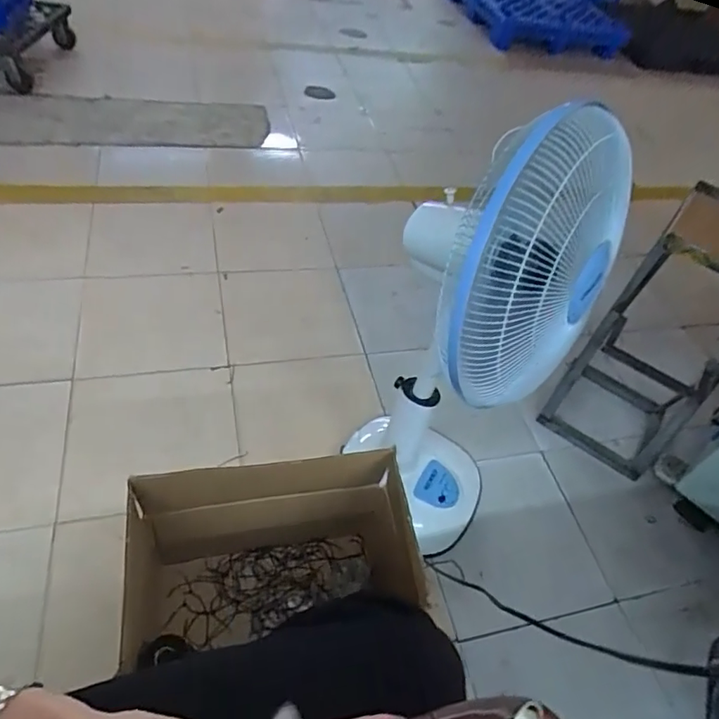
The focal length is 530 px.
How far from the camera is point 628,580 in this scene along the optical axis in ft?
4.203

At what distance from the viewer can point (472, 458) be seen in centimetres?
139.7

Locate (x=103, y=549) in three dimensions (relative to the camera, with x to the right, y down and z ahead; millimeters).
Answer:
(-548, 408, 1139)

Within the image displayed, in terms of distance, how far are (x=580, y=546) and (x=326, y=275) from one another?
108.3cm

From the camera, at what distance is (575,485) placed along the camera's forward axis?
1.412 meters

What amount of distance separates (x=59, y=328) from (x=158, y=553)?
2.716ft

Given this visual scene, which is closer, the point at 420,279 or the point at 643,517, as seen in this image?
the point at 643,517

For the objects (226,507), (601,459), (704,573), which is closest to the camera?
(226,507)

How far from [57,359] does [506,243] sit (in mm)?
1358

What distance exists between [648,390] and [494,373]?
101.5 centimetres

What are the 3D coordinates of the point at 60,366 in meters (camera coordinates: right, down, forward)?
(-0.824, 0.018, 1.463)

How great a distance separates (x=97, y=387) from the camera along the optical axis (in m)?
1.458

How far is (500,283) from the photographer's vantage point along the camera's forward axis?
604 millimetres

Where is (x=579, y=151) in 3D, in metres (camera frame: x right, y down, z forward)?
(0.250, -0.237, 0.605)

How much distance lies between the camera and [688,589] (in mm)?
1261

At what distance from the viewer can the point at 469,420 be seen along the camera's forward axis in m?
1.438

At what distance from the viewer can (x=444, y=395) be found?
1422 millimetres

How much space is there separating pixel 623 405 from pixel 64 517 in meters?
1.496

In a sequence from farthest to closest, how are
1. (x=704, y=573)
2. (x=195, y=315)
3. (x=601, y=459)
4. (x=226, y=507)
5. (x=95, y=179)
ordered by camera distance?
(x=95, y=179) > (x=195, y=315) > (x=601, y=459) > (x=704, y=573) > (x=226, y=507)

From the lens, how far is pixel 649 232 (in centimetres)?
141.6

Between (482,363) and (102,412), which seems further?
(102,412)

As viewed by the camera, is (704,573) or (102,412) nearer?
(704,573)

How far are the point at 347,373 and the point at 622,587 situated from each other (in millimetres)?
881
